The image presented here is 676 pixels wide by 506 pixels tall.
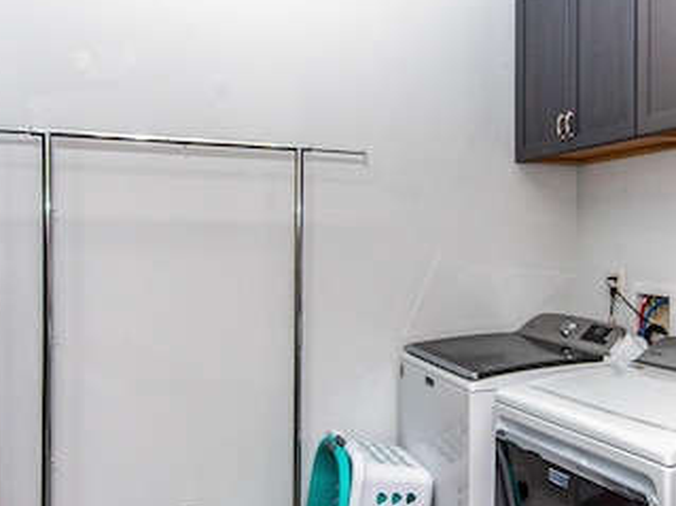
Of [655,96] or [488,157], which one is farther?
[488,157]

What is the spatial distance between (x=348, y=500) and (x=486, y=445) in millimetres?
452

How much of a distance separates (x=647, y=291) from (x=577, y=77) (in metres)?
0.82

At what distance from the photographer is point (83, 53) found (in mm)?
2405

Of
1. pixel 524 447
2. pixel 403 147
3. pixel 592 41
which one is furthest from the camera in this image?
pixel 403 147

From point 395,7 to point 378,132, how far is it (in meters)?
0.48

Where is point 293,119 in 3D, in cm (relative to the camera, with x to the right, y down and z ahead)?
(-14, -48, 257)

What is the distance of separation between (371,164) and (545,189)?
769mm

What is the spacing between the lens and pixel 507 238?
2.79 metres

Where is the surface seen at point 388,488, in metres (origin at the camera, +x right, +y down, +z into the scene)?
(0.16, 0.73, 2.18)

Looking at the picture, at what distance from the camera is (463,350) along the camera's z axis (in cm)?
237

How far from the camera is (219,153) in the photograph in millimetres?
2490

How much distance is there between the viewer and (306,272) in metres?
2.57

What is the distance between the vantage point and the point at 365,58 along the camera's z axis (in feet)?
8.61

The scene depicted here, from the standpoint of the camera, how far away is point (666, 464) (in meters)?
1.30

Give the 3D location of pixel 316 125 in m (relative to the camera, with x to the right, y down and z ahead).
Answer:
(-0.06, -0.46, 2.59)

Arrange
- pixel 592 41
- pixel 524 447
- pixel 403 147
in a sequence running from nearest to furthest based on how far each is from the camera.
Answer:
pixel 524 447
pixel 592 41
pixel 403 147

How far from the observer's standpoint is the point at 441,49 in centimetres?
270

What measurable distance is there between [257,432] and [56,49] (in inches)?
55.1

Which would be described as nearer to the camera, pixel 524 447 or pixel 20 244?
pixel 524 447

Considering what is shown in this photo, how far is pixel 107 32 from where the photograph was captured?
2418mm

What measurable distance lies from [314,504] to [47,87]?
5.26 ft

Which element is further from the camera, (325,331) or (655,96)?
(325,331)
